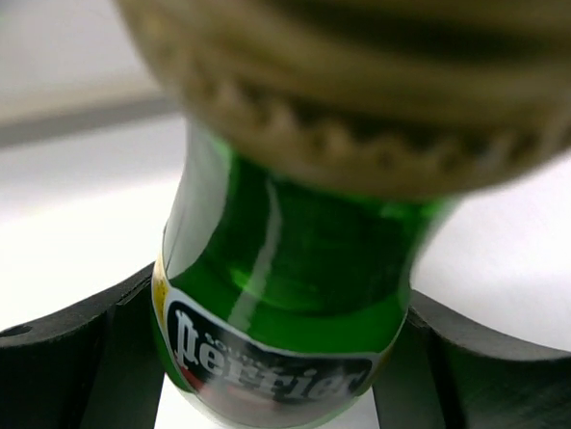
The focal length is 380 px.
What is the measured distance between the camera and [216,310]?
0.200ft

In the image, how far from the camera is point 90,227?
23.1 centimetres

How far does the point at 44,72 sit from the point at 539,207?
0.291m

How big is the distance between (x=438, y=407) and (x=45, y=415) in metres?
0.072

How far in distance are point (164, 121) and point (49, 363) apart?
0.709 feet

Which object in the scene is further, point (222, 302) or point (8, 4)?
point (8, 4)

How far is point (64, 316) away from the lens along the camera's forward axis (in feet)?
0.277

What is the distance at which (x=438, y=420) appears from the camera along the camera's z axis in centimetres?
7.2

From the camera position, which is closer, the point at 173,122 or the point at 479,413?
the point at 479,413

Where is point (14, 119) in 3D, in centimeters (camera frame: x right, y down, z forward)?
(-13.8, -4.9, 19.2)

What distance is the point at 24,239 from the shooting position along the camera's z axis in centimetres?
22.9

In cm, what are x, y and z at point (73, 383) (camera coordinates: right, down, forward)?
(-4.0, 3.2, 7.0)

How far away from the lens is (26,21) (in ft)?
0.667

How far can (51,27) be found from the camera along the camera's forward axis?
0.202m

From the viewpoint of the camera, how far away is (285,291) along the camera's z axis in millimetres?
60

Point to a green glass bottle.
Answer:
(289, 305)

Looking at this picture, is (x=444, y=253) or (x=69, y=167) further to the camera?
(x=69, y=167)

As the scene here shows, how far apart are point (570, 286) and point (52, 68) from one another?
0.308m
